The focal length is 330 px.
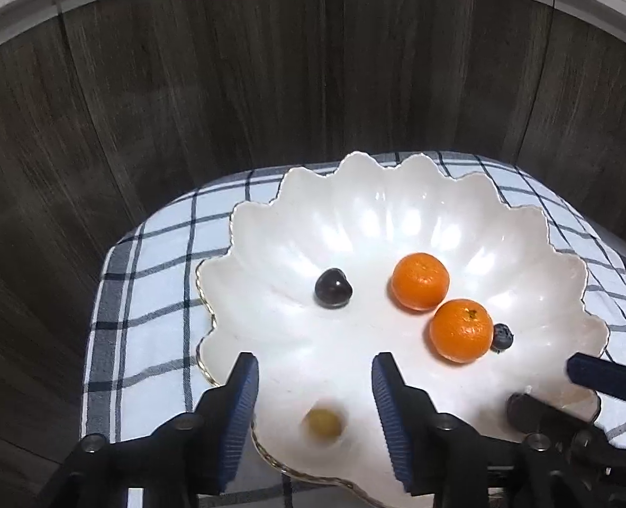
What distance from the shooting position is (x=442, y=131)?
1.662 ft

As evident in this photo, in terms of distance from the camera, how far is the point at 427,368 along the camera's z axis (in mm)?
210

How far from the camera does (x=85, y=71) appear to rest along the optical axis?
241 millimetres

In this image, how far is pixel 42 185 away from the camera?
0.26 m

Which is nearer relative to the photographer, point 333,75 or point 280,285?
point 280,285

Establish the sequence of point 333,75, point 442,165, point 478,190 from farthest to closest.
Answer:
point 333,75 → point 442,165 → point 478,190

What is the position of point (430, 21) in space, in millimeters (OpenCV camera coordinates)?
(180, -368, 388)

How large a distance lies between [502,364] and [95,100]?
46.2 centimetres

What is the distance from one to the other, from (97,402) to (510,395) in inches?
12.10

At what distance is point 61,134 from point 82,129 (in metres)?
0.03

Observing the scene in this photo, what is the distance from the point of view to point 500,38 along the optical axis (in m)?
0.34

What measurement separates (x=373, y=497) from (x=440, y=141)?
21.61 inches

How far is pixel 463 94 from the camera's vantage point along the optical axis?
0.44m

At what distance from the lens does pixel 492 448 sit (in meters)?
0.06

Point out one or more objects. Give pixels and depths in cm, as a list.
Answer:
- blueberry (502, 336): 20.9 cm
- white scalloped plate (372, 215): 29.1 cm
- small brown fruit (325, 424): 17.6 cm
- dark cherry (333, 288): 23.8 cm

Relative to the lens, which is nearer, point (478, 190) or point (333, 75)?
point (478, 190)

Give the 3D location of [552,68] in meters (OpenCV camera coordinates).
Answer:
(0.340, -0.276, 0.314)

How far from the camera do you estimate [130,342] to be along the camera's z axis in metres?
0.23
